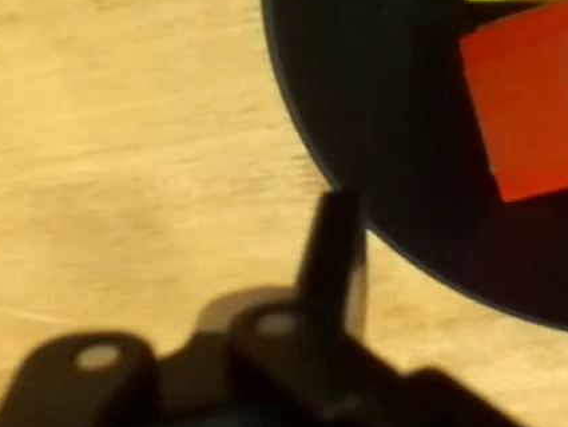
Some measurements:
I want the one farther from the camera, the surface at (19, 420) or the surface at (130, 169).
the surface at (130, 169)
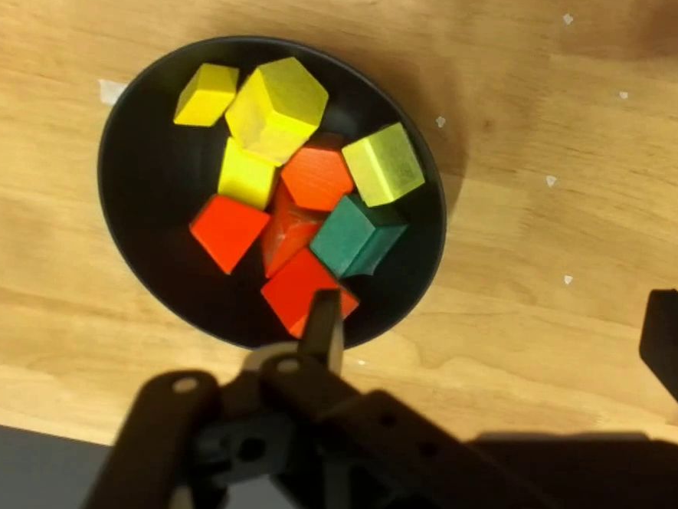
I want the one farther from the camera, the surface at (559, 237) or the surface at (78, 385).
the surface at (78, 385)
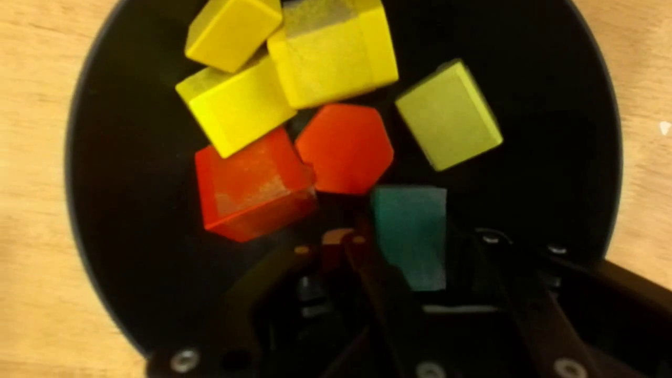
I want the one farther from the camera, the pale yellow block at (449, 115) or the surface at (19, 229).
the surface at (19, 229)
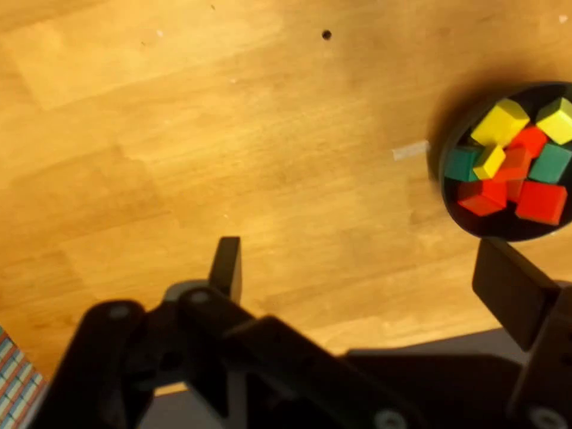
I want the one farther from the camera, the surface at (155, 273) or the orange-red block at (513, 164).
the surface at (155, 273)
